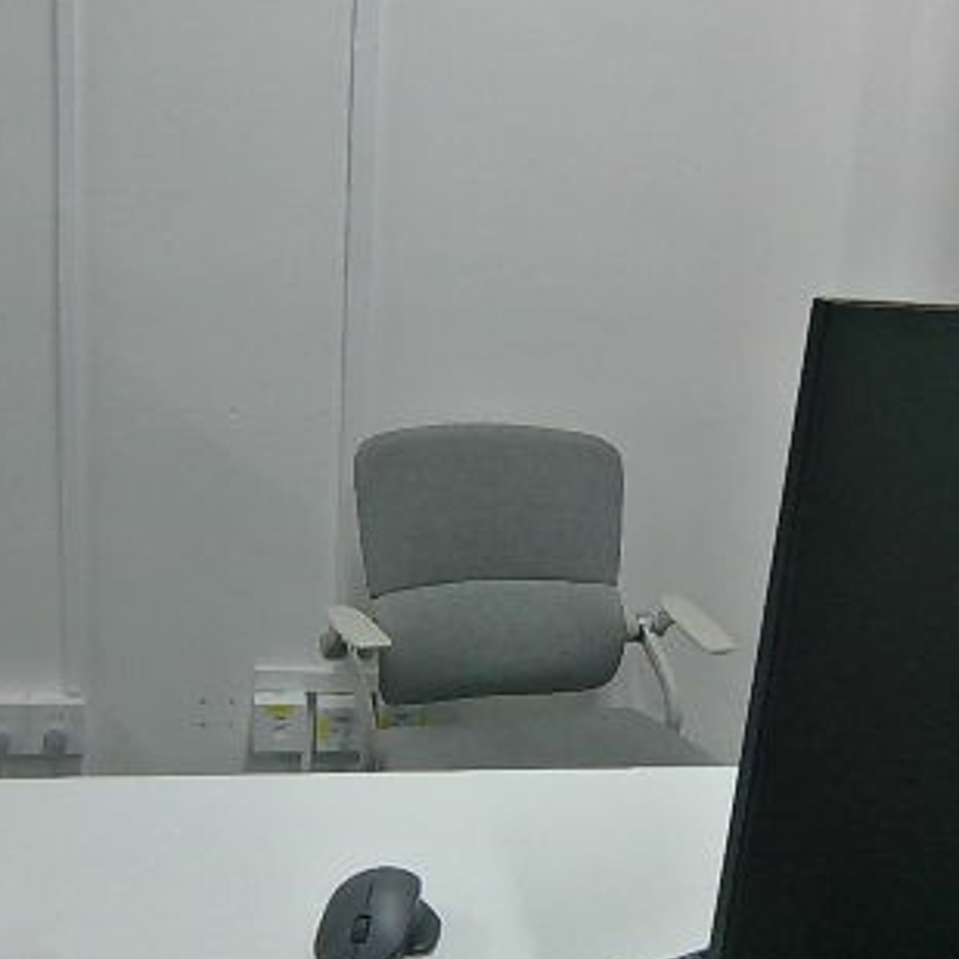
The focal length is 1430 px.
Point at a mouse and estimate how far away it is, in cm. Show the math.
Position in the image: (377, 923)
Edges: (314, 952), (419, 899)
Size in the image = √((419 − 314)² + (952 − 899)²) = 118 px
Physical size ≈ 7.2 cm
Depth = focal length × physical size ÷ size in the image = 1430 × 7.2 ÷ 118 = 87.3 cm
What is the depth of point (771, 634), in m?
0.564
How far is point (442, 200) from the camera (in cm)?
228.9
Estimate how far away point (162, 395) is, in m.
2.268
